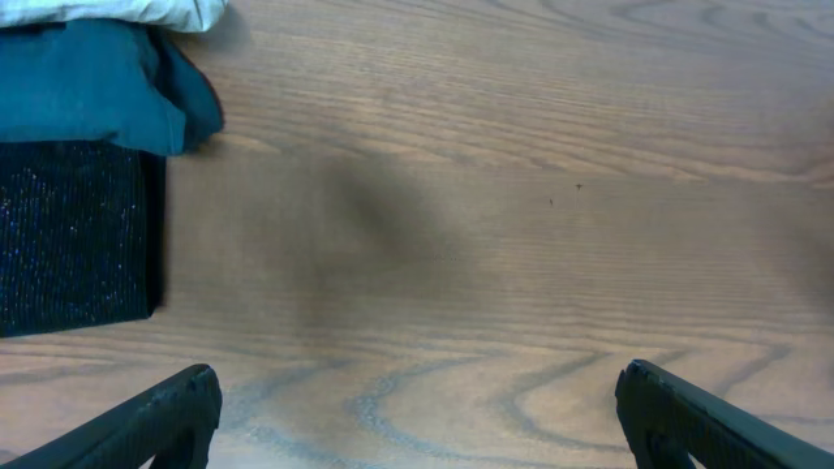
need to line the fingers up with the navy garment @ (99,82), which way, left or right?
left
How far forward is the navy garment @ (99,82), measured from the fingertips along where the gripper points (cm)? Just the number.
19.7
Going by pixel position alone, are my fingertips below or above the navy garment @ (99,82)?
below
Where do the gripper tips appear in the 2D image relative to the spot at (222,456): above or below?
above
